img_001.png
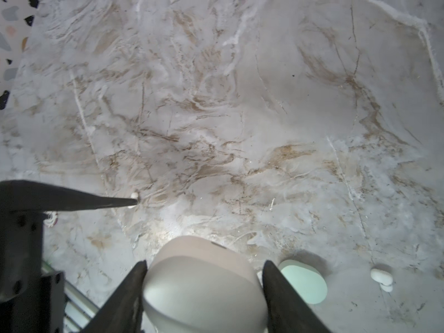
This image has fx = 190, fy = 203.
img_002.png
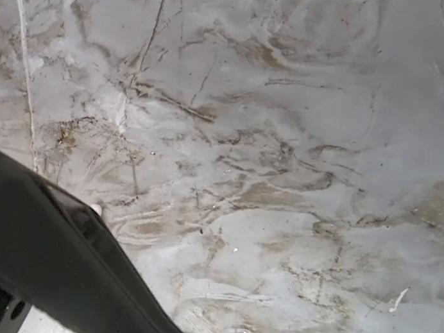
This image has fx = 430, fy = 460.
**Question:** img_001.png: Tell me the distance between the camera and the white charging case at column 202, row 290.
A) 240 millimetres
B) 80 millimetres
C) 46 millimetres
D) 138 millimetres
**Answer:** B)

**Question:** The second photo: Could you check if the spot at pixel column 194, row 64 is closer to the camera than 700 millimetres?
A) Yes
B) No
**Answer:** A)

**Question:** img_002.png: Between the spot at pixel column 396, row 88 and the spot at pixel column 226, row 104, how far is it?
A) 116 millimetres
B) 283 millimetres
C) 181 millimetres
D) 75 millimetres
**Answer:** A)

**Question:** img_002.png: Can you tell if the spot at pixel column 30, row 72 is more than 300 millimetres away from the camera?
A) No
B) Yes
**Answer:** B)

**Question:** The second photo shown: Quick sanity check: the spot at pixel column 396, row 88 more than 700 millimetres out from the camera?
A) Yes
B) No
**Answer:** B)

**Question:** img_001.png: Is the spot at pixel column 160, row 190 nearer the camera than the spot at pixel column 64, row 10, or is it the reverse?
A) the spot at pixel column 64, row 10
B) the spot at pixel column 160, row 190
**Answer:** B)

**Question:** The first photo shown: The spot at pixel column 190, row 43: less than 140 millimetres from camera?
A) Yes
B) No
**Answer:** B)

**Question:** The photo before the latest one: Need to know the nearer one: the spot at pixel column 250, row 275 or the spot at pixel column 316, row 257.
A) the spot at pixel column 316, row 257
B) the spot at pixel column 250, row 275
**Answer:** B)

